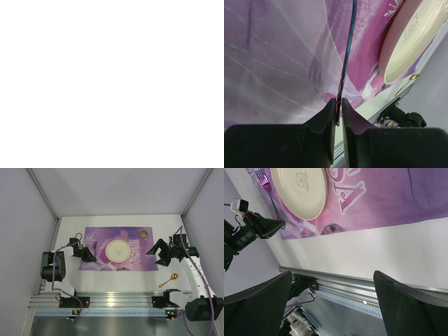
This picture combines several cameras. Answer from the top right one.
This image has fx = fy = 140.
**Question:** What lateral offset do the fingertips have to make up to be aligned with the fork located at x=346, y=59?
**Answer:** Right: 0.7 centimetres.

**Question:** If we only count the gripper's forward direction, how far is the fork located at x=346, y=59 from the fingertips?
**Answer:** 1.8 centimetres.

